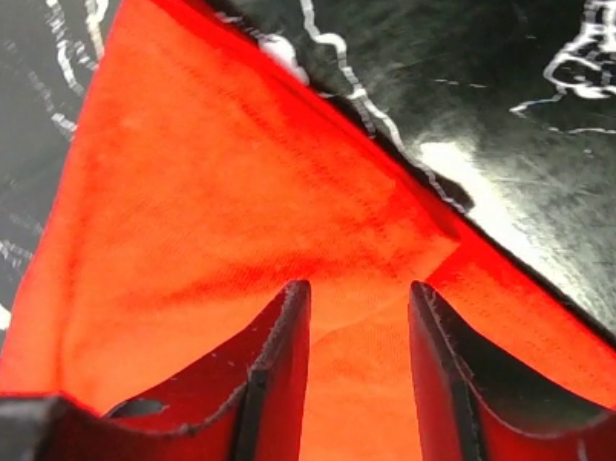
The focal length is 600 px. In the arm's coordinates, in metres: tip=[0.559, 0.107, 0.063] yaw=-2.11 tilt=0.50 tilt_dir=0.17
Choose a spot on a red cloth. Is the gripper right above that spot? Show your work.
Red cloth: pixel (216, 186)
Spot straight below the gripper: (408, 215)
Gap right in the picture ≈ -0.067 m
Gap up in the picture ≈ 0.002 m
Picture right, in the arm's axes = (cos(yaw), sin(yaw)) = (cos(-2.11), sin(-2.11)) = (-0.513, -0.858)
Picture up, in the arm's axes = (-sin(yaw), cos(yaw)) = (0.858, -0.513)
Move = gap right × picture right + gap up × picture up = -0.067 × (-0.513, -0.858) + 0.002 × (0.858, -0.513) = (0.036, 0.056) m
Target = tip + move = (0.559, 0.107) + (0.036, 0.056) = (0.595, 0.163) m
Distance to move = √(0.036² + 0.056²) = 0.067 m
Lined up (within 0.02 m)? 0.067 ≥ 0.02, so no
